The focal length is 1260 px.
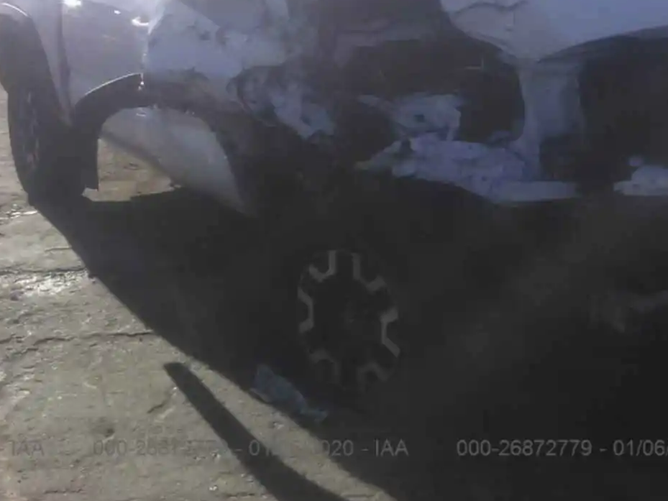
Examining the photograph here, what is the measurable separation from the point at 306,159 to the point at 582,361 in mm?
1162

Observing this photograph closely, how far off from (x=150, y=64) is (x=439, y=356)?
1803mm

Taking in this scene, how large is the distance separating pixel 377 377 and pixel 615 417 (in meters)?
0.90

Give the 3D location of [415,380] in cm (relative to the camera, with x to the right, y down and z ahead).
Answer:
(28, 44, 431)

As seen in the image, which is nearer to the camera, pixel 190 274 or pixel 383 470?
pixel 383 470

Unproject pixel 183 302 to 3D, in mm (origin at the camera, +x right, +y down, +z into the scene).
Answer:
(-687, 239, 5910)

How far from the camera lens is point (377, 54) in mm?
4396

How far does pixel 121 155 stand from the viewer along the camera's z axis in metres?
8.97

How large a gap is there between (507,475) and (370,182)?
1053 mm

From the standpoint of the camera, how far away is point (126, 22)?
5988 mm

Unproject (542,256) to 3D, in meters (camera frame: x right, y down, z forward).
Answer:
(0.63, 0.02, 3.78)

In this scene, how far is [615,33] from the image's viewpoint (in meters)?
3.73

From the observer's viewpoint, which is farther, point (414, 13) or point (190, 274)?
point (190, 274)

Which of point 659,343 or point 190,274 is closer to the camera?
point 659,343

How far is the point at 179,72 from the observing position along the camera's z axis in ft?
16.2

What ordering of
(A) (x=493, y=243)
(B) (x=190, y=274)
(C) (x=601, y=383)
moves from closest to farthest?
(A) (x=493, y=243) < (C) (x=601, y=383) < (B) (x=190, y=274)

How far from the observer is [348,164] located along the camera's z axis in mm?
4166

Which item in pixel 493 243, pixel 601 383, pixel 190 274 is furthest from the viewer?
pixel 190 274

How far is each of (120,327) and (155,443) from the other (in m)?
1.23

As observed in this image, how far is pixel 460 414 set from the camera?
15.0 feet

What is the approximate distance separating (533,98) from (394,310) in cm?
87

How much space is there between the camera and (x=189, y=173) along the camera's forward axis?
5525mm

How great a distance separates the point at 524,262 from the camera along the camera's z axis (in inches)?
150
